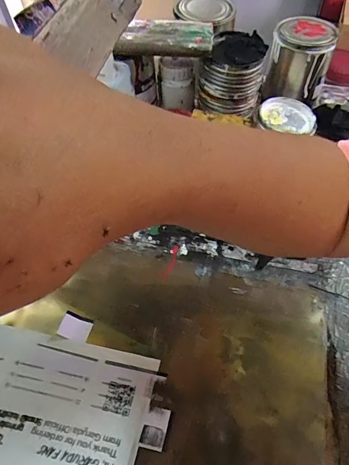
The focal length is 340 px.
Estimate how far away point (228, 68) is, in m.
0.534
